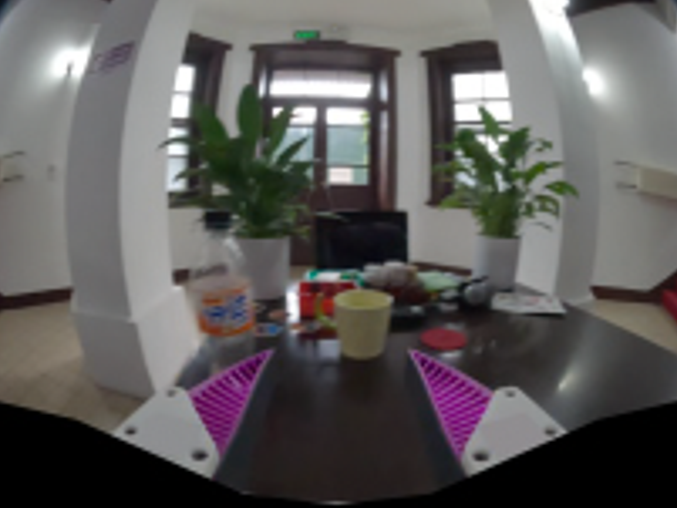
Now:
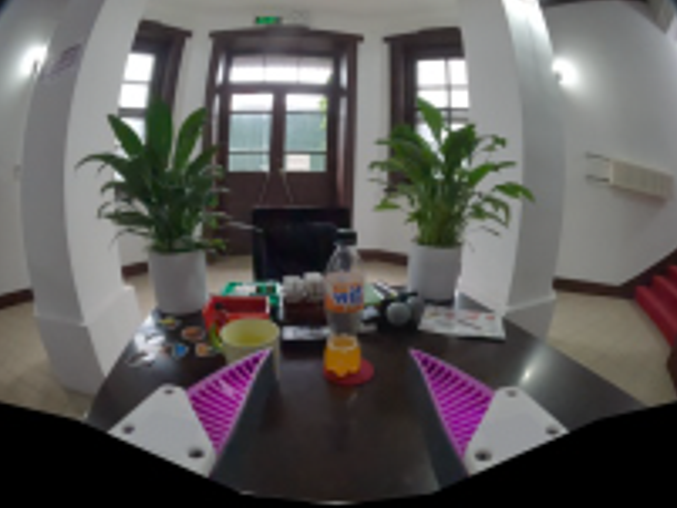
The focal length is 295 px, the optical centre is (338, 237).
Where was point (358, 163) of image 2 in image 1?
[400, 175]
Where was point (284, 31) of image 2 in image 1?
[323, 46]
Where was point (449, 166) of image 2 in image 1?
[506, 166]
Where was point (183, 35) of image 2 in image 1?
[223, 48]
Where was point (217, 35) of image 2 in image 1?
[257, 48]
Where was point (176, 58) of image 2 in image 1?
[217, 71]
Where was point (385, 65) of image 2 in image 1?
[423, 79]
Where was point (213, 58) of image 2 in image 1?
[255, 71]
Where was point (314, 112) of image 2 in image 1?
[355, 126]
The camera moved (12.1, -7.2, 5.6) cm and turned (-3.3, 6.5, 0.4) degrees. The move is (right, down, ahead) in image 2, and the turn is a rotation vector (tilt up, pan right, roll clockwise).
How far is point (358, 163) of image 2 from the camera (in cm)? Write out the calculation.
Same point in image 1: (400, 175)
Lens distortion: small
With the camera's turn undone = (400, 175) rotated by (3.3, -6.5, -0.4) degrees = (366, 158)
Disparity in x = 366 - 358 = 8 px, too small to triangulate
Depth: about 360.1 cm
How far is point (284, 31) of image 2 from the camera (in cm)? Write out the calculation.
Same point in image 1: (323, 46)
Lens distortion: too large to triangulate
Depth: about 295.2 cm
